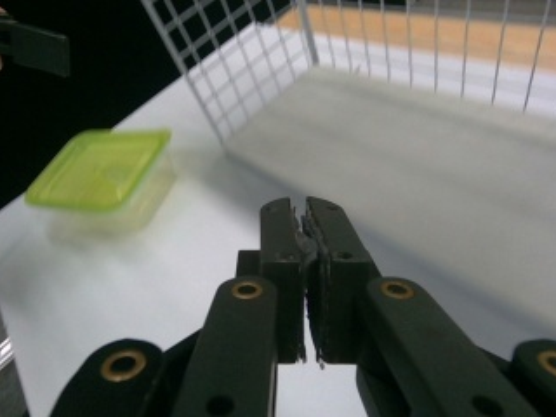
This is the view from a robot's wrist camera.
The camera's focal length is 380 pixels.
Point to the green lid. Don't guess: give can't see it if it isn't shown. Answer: (x=101, y=171)
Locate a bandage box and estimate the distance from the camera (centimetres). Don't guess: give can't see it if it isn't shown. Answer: can't see it
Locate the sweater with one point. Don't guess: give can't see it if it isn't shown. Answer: can't see it
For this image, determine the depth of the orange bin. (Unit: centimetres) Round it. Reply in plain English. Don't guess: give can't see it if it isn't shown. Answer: can't see it
